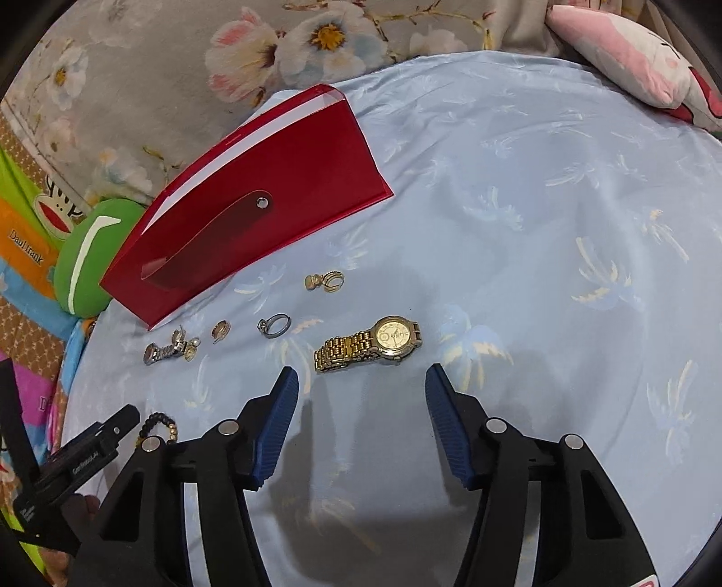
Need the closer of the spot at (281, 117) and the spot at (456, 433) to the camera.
Closer: the spot at (456, 433)
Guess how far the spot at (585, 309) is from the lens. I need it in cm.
I'd estimate 10.6 centimeters.
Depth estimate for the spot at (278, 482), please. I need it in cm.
Its depth is about 11.6 centimeters.
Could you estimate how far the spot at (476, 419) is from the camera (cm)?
It's 7.9 centimeters away.
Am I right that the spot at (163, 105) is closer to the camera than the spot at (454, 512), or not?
no
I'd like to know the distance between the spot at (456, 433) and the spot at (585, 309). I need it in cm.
Around 9.4 centimeters, point to point.
